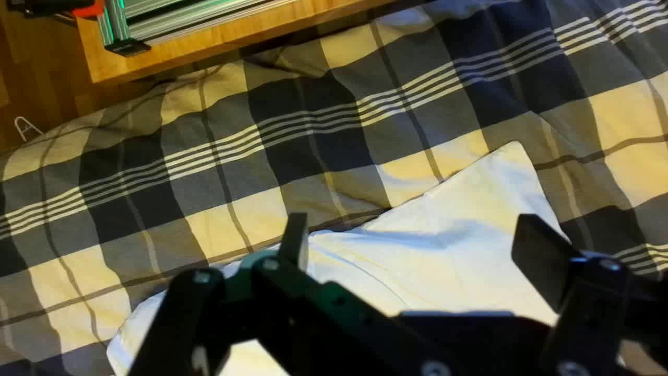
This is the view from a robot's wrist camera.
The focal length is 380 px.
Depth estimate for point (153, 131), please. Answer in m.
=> 0.640 meters
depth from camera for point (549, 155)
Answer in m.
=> 0.526 meters
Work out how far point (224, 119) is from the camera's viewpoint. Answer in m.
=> 0.611 meters
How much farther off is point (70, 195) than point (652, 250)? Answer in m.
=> 0.151 meters
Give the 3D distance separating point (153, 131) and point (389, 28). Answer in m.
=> 0.417 meters
